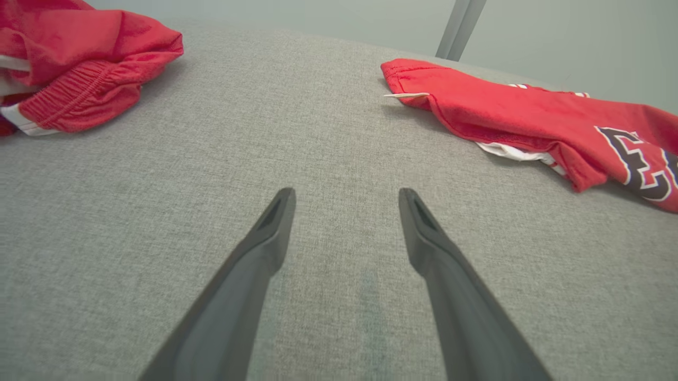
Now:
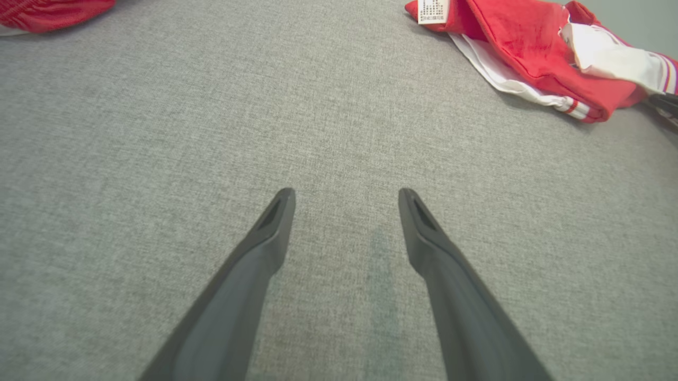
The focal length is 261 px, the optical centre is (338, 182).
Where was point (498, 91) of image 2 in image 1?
[487, 152]
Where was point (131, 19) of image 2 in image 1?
[155, 112]
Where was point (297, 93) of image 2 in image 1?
[306, 174]
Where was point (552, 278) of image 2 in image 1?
[558, 341]
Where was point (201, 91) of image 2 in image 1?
[221, 180]
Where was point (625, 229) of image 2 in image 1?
[626, 281]
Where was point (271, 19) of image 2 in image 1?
[278, 102]
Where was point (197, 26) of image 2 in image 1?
[214, 115]
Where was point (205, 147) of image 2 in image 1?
[227, 236]
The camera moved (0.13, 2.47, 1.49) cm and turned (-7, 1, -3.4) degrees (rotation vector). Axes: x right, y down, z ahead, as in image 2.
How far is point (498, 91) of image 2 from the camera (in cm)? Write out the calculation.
Match in image 1: (487, 152)
Lens distortion: small
Without the rotation = (487, 152) rotated by (7, -1, 3.4) degrees = (486, 128)
Shift in y = 128 − 91 = 37 px
Pixels from centre = 128 − 182 = -54 px
Depth = (focal length × move down − pixels from centre × move ahead) ÷ shift = (261 × 2.47 − (-54) × 1.49) ÷ 37 = (644.67 − (-80.46)) ÷ 37 = 725.13 ÷ 37 = 19.6 cm
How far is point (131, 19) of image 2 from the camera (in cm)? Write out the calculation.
Match in image 1: (155, 112)
Lens distortion: too large to triangulate
Estimated depth ≈ 16.2 cm
